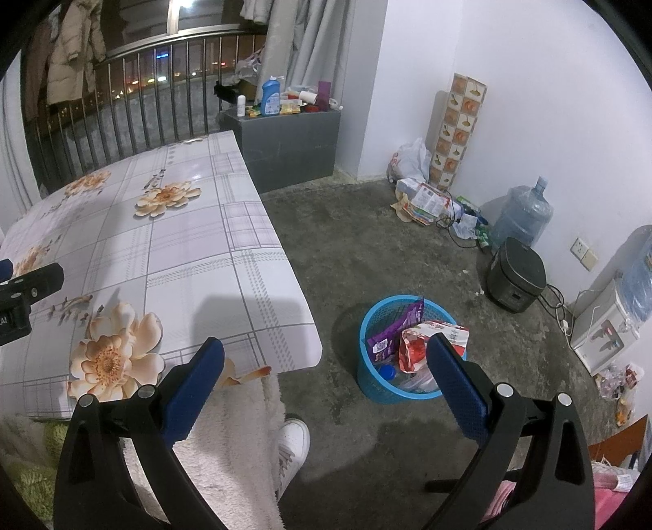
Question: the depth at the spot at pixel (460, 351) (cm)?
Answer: 38.6 centimeters.

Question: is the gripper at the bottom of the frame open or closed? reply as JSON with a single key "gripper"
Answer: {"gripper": "open"}

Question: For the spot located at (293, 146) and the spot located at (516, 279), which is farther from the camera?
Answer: The spot located at (293, 146).

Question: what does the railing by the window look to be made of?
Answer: The railing looks like it's made of metal.

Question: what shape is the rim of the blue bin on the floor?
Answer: The bin's rim is round.

